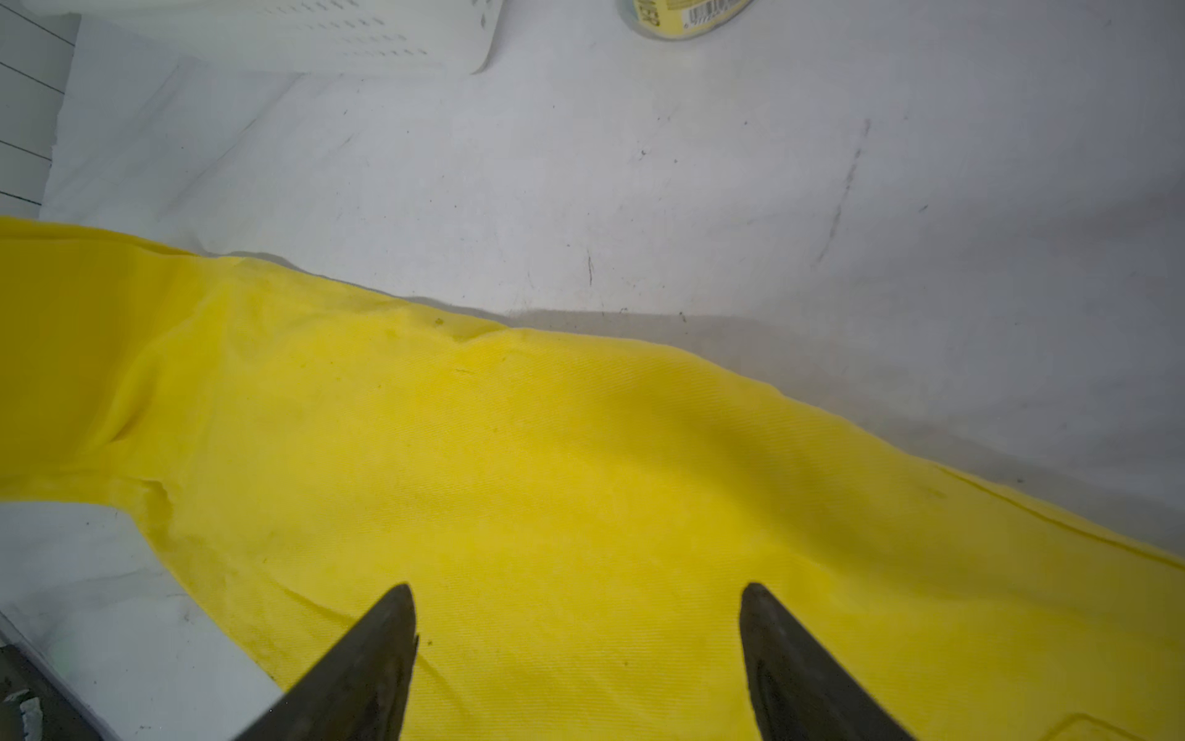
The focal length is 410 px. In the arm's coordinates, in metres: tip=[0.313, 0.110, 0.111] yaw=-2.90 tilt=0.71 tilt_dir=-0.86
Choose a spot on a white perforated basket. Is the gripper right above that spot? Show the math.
White perforated basket: at (368, 37)
Going straight down, the gripper lands at: (646, 527)
Gap right in the image ≈ -0.135 m
Gap up in the image ≈ 0.233 m
Image right, in the arm's axes = (cos(yaw), sin(yaw)) = (cos(-2.90), sin(-2.90)) = (-0.971, -0.239)
Image up, in the arm's axes = (-sin(yaw), cos(yaw)) = (0.239, -0.971)
Move = gap right * image right + gap up * image up = -0.135 * (-0.971, -0.239) + 0.233 * (0.239, -0.971) = (0.187, -0.194) m
Goal = tip + move = (0.313, 0.110) + (0.187, -0.194) = (0.500, -0.084) m
Distance to move = sqrt(0.187^2 + (-0.194)^2) = 0.269 m
Lined up (within 0.02 m)? 0.269 >= 0.02, so no
